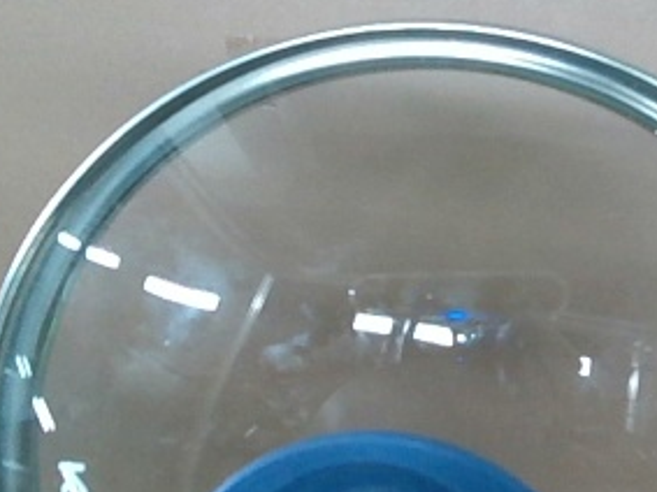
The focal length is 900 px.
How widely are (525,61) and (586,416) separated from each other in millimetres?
224

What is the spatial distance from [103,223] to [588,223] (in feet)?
0.688

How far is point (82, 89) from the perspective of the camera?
41.4 centimetres

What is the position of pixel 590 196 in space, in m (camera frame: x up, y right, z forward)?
(0.019, 0.100, 0.334)

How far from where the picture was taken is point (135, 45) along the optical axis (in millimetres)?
405

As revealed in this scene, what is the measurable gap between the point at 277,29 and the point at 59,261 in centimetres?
23.6

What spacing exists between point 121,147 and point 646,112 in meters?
0.096

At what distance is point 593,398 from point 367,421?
0.088 m

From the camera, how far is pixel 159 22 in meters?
0.401

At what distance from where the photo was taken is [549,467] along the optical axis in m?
0.346

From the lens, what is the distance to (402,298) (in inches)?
13.34

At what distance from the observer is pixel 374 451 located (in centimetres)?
13.6

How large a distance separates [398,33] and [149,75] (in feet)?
0.877

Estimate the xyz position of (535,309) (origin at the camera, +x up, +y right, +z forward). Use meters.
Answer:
(-0.025, 0.080, 0.343)

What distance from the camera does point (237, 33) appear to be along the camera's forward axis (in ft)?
1.302

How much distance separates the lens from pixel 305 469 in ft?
0.447

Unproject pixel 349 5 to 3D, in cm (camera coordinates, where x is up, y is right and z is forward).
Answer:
(10.3, 1.0, 38.6)

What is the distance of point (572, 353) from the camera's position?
0.344m
